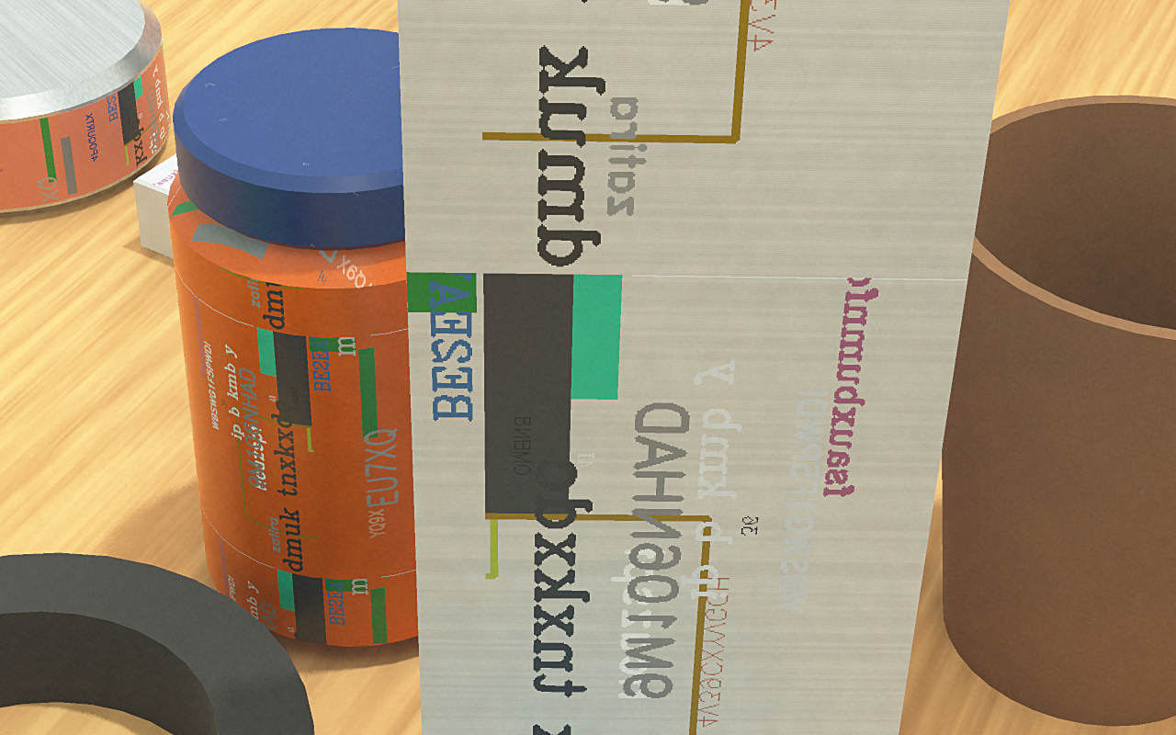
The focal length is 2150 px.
From the lens, the point at 214,435 is about 41.1 centimetres away.
A string stretched from the jar seen at 299,332 to the point at 214,435 would measure 3.9 centimetres.
Measured from the camera, the closer of the point at 568,693 and the jar seen at 299,332 is the point at 568,693.
From the point at 517,542 to the point at 71,408 it is 23.3 centimetres.
The Euclidean distance from the point at 269,534 to the point at 363,403 measures 3.9 centimetres.
